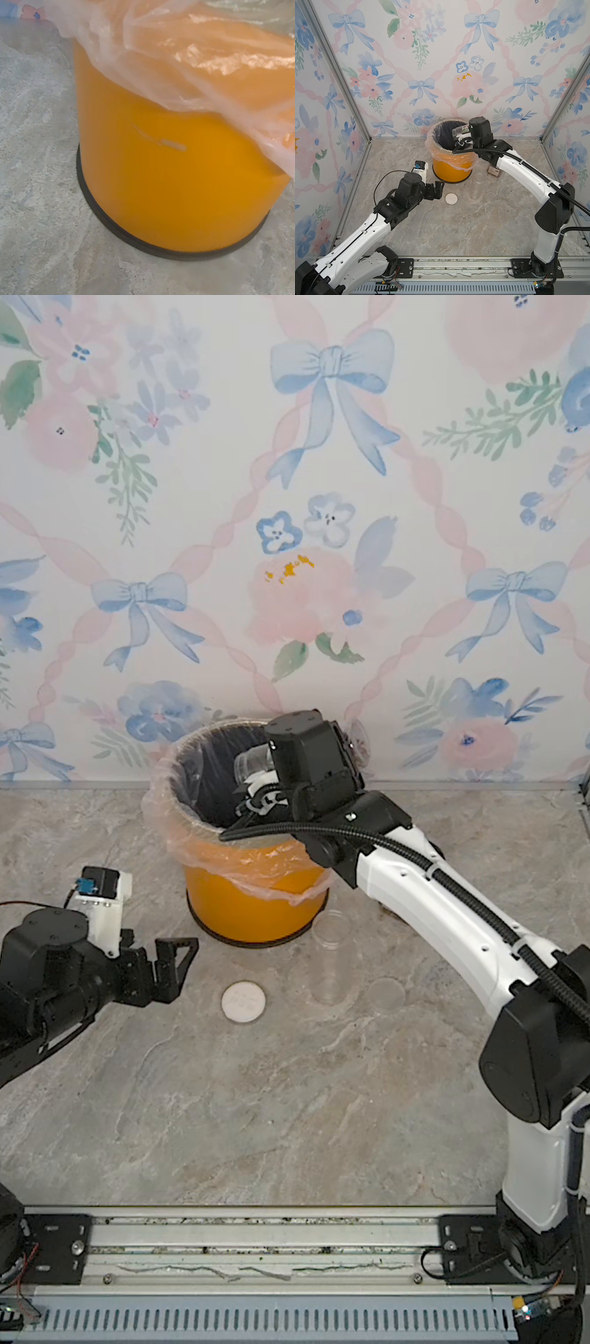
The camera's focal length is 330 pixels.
<question>Find the depth of point x=141, y=263. Answer in inches.</question>
<answer>12.7in</answer>
<question>Camera-to-point x=48, y=251 range in inches?</question>
<answer>12.8in</answer>
<question>Depth estimate for point x=290, y=97, please. Answer in inches.</question>
<answer>6.2in</answer>
<question>Camera distance of point x=283, y=137 in inches?</question>
<answer>7.1in</answer>
<question>Please report the distance between the lens and point x=266, y=16. Answer in inches.</question>
<answer>5.4in</answer>
<question>How far would I have to move to get from point x=46, y=180 to point x=43, y=188 in a straight line in inches?</question>
<answer>0.4in</answer>
<question>What's the camera depth reading for point x=43, y=188 in inches?</question>
<answer>14.4in</answer>
